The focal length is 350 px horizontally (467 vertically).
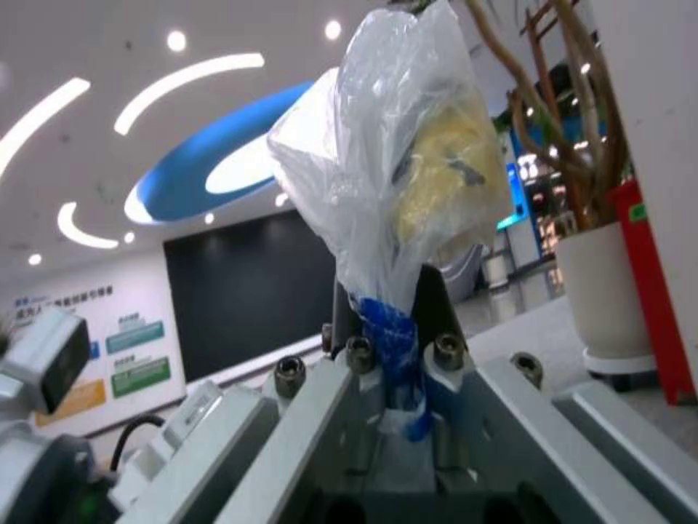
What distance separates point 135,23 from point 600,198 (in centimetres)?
351.7

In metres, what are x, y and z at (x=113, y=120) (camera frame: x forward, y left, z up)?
(3.803, 2.547, 1.167)

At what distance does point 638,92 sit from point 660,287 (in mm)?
460

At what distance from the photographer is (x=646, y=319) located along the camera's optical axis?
1118 mm

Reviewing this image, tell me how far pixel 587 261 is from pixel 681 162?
453 mm

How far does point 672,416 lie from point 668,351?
14.6 cm

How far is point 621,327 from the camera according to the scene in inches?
48.70

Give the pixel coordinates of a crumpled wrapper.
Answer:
[395, 153]

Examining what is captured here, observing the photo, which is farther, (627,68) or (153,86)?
(153,86)

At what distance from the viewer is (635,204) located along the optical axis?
109.9cm

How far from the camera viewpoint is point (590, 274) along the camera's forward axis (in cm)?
128.5

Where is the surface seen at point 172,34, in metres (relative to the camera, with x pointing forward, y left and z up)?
(3.198, 1.604, 1.571)

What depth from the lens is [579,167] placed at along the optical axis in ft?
4.580

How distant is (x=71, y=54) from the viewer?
3.026m

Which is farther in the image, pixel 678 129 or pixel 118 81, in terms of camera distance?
pixel 118 81

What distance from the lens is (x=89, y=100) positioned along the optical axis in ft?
11.419

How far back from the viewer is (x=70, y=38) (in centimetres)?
290.9

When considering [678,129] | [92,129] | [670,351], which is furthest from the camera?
[92,129]
